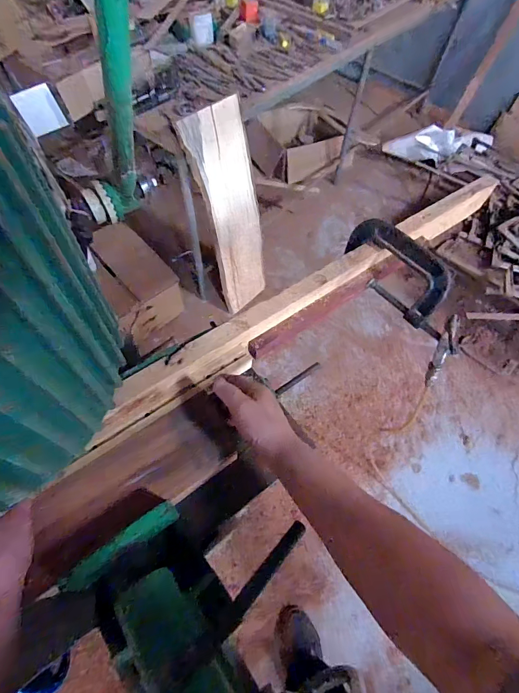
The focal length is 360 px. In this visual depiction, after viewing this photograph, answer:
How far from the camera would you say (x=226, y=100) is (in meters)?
1.078

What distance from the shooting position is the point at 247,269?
5.101ft

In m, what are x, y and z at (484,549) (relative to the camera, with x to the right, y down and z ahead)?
(0.761, 0.685, 1.231)

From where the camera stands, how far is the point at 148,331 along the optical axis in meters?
1.496

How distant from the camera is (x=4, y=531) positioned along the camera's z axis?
35.2cm

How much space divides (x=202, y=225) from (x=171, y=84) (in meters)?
0.443

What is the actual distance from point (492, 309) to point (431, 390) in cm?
50.2

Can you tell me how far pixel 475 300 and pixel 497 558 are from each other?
103.2 cm

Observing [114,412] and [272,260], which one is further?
[272,260]

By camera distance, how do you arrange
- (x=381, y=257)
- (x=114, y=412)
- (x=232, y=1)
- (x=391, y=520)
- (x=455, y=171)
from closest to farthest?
(x=391, y=520)
(x=114, y=412)
(x=381, y=257)
(x=232, y=1)
(x=455, y=171)

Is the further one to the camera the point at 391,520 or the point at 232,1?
the point at 232,1

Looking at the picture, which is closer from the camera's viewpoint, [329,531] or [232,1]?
[329,531]

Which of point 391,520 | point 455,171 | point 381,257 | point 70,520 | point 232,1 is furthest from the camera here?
point 455,171

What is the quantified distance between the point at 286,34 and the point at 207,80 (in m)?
0.501

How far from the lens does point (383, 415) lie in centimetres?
145.2

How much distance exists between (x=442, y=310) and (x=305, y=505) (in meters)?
1.591

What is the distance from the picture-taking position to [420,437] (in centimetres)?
140.8

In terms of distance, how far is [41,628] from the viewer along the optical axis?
1.259 ft

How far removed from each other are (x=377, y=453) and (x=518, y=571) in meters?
0.552

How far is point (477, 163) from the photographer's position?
6.586 feet

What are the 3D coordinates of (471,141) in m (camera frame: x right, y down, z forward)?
(1.252, -1.212, 2.087)

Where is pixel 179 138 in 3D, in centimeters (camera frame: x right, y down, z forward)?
(-23.9, -62.4, 105.9)

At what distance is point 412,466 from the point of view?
136.3 centimetres
